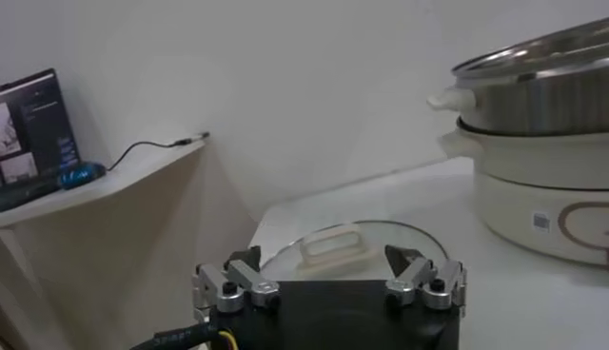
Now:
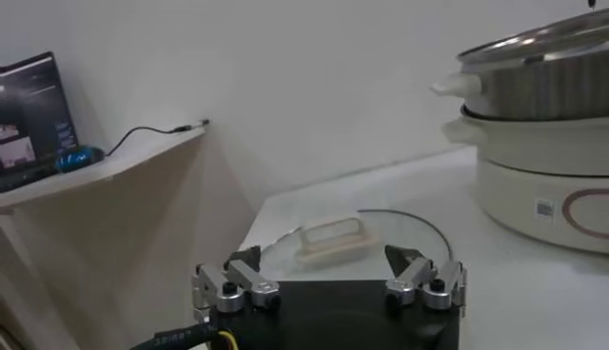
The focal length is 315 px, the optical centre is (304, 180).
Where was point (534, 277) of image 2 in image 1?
[533, 289]
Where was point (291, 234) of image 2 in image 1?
[292, 246]
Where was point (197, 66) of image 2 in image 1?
[196, 79]
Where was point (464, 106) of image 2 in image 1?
[460, 119]
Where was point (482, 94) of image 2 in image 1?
[477, 109]
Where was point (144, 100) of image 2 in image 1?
[144, 114]
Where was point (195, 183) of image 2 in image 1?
[196, 194]
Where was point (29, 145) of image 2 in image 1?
[31, 161]
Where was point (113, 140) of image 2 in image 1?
[115, 155]
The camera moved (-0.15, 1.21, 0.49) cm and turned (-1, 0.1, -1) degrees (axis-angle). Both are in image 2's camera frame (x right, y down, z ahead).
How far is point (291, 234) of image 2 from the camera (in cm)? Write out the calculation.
Same point in image 1: (292, 246)
Lens distortion: small
Corrected for the turn = (292, 246) rotated by (1, -0.1, 1) degrees = (290, 240)
Shift in y = 240 − 234 = 6 px, too small to triangulate
Depth ≈ 56.0 cm
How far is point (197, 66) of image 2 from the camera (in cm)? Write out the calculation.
Same point in image 1: (196, 79)
Lens distortion: small
Corrected for the turn = (196, 79) rotated by (1, -0.1, 1) degrees = (197, 71)
Shift in y = 71 − 66 = 5 px, too small to triangulate
Depth ≈ 72.8 cm
